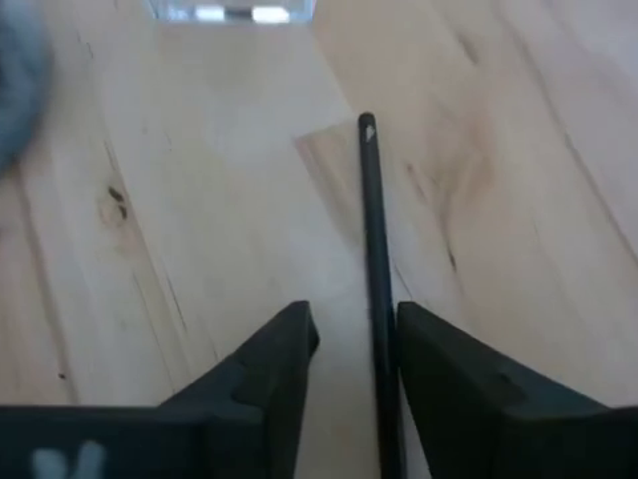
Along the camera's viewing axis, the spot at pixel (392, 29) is 5.3 in out.
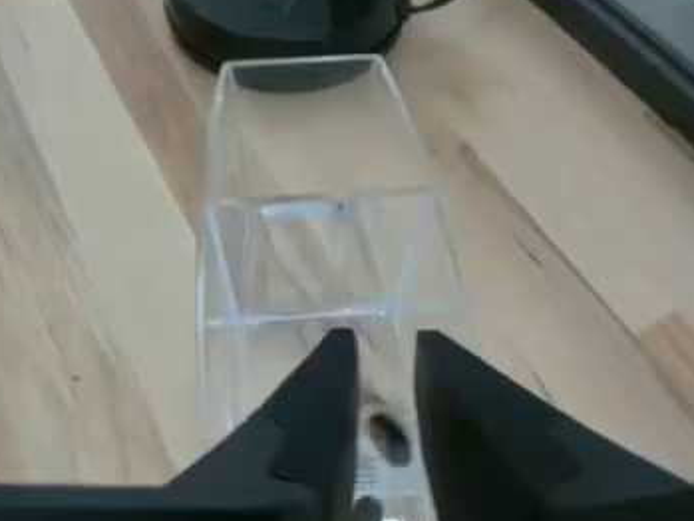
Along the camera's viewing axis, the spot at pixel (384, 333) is 9.7 in out.
